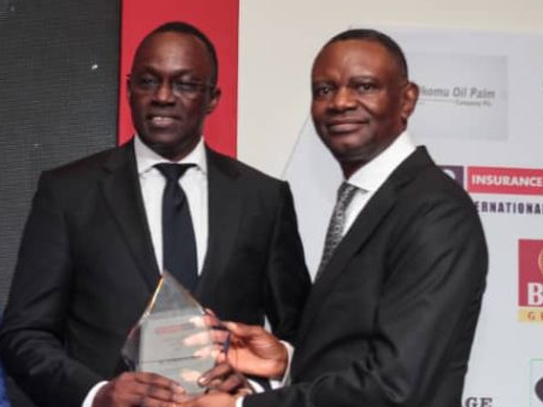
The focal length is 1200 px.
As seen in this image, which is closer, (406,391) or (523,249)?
(406,391)

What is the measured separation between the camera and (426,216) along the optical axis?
2.46 m

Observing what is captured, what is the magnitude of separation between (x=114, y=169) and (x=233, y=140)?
1160 millimetres

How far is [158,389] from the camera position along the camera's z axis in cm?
248

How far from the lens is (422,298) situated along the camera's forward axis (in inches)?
94.4

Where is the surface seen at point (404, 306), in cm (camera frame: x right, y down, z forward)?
(26, 20, 240)

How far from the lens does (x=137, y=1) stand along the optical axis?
3.89 m

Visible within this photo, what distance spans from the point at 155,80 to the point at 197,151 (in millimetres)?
201

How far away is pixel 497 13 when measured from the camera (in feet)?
14.0

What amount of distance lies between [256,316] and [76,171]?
0.55 m

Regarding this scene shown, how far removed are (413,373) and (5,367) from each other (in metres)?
0.98

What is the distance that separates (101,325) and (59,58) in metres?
1.43

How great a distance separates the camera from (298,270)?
2.93 metres

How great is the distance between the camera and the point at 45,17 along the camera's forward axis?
3876 millimetres

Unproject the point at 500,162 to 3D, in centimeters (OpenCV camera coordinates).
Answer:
(77, -14, 414)

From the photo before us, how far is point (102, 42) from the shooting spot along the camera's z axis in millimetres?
3896

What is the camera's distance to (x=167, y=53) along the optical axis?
2786 millimetres

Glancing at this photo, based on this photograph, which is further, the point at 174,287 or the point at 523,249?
the point at 523,249

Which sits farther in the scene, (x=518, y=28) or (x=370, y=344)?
(x=518, y=28)

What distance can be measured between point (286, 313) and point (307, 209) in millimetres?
1146

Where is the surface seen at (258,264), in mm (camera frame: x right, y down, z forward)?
(-31, 143, 2812)
